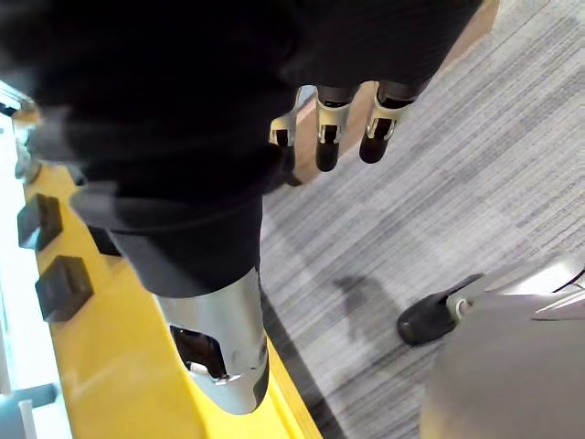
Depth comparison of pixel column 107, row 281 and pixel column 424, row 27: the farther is pixel column 107, row 281.
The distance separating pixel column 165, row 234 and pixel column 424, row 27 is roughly 71 millimeters.
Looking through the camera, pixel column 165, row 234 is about 52 millimeters away.
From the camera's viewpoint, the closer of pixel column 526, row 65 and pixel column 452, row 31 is pixel column 452, row 31.
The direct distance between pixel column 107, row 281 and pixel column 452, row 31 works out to 692 millimeters.
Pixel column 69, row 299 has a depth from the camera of 576 millimeters.
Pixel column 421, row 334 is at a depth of 517 millimeters.
